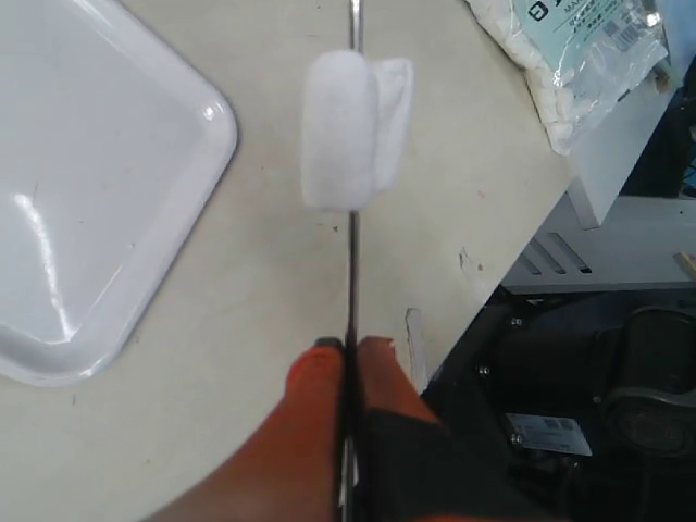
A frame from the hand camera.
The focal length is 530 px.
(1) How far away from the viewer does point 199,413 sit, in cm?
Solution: 29.4 centimetres
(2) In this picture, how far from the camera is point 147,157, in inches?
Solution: 12.0 inches
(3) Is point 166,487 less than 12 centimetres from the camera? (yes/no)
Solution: No
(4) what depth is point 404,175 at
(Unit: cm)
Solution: 47.3 centimetres
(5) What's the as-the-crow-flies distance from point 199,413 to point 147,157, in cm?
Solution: 14.6 centimetres
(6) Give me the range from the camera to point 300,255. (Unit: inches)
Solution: 14.6 inches
